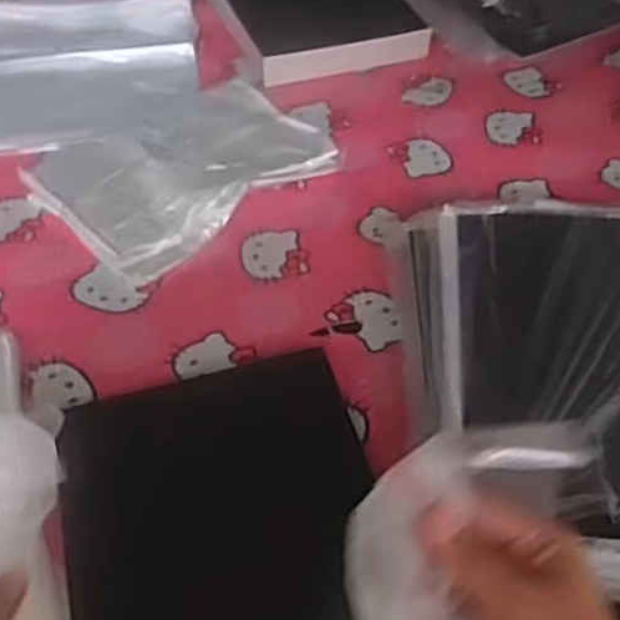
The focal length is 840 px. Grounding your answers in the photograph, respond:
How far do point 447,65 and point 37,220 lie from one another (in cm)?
62.6

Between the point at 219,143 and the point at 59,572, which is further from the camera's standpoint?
the point at 219,143

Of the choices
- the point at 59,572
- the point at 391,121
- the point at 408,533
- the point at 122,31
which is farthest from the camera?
the point at 122,31

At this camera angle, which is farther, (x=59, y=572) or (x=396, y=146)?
(x=396, y=146)

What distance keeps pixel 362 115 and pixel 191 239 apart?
0.34 m

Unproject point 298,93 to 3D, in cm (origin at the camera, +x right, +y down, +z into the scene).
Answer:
(-1.7, -30.6, 118.4)

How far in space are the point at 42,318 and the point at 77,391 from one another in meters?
0.11

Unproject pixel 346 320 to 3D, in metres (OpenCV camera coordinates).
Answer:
(0.038, 0.011, 0.876)

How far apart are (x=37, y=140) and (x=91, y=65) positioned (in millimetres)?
188

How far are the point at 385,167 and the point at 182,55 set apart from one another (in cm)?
38.5

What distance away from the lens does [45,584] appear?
664 millimetres

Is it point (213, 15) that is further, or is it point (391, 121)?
point (213, 15)

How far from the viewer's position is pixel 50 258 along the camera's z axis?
0.94m

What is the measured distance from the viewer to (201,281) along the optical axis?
0.92m

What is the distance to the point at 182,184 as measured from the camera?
1.00 meters

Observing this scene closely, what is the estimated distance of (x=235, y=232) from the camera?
96.6 centimetres

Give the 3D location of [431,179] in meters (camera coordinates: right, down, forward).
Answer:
(0.154, -0.165, 1.056)

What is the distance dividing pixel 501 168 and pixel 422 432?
464 mm

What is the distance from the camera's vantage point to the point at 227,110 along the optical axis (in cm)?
111.1

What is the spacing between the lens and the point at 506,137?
1120mm

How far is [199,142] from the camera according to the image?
3.448 ft

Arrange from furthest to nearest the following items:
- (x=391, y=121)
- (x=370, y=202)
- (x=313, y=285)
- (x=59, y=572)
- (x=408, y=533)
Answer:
(x=391, y=121) → (x=370, y=202) → (x=313, y=285) → (x=59, y=572) → (x=408, y=533)

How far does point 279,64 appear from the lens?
1.19 m
